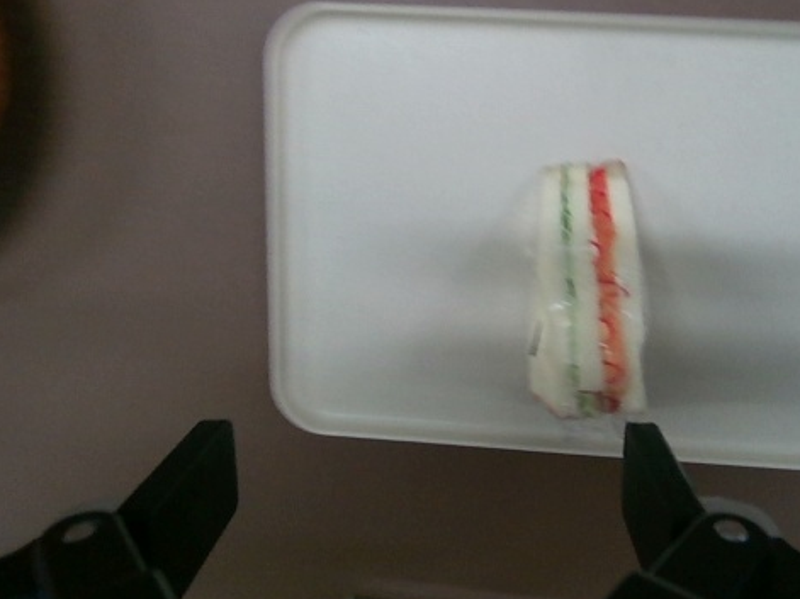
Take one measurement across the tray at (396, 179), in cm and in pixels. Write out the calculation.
True span: about 26.7 cm
Edges: (588, 453), (607, 15)
Span in pixels = sqrt((607 - 588)^2 + (453 - 15)^2) = 438 px
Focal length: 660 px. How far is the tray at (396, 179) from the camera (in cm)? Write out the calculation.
Distance from the camera = focal length * true span / span in pixels = 660 * 26.7 / 438 = 40.2 cm
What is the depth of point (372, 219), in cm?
40.0
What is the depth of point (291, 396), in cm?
42.2
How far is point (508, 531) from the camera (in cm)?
43.6
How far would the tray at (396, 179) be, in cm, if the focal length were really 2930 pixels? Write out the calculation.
Distance from the camera = focal length * true span / span in pixels = 2930 * 26.7 / 438 = 178.6 cm
